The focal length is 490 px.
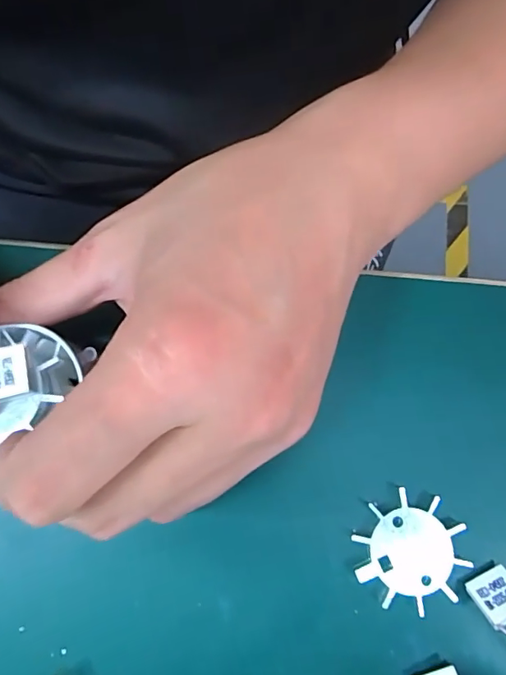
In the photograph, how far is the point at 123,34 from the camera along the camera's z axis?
24.7 cm

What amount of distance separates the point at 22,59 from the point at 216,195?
0.212 meters

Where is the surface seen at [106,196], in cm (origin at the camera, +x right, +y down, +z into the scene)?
(-10.5, -10.1, 34.9)

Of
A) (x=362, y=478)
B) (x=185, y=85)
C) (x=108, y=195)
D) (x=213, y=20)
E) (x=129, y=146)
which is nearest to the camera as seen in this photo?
(x=362, y=478)

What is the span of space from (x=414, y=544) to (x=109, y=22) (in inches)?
10.65

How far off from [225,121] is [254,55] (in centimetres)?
4.0

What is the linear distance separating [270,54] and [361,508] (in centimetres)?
22.3

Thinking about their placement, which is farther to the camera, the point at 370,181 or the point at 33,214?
the point at 33,214

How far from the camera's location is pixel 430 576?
0.172 m

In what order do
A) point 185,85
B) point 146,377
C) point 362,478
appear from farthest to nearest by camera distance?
point 185,85 > point 362,478 > point 146,377

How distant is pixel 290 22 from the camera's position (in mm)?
238

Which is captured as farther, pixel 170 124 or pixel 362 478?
pixel 170 124

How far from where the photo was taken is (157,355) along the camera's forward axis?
0.111 meters

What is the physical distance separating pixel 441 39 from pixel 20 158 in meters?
0.281

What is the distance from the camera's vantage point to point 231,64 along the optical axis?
0.258m

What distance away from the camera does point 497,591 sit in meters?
0.167

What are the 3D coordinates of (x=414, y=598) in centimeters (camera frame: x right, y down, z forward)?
(5.6, 9.1, 17.1)

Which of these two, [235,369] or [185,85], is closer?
[235,369]

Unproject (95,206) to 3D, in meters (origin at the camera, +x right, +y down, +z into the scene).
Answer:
(-0.115, -0.096, 0.357)

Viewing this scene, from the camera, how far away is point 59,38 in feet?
0.814

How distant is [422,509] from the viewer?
17.6cm

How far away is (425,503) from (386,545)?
2.1cm

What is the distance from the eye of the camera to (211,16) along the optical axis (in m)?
0.237
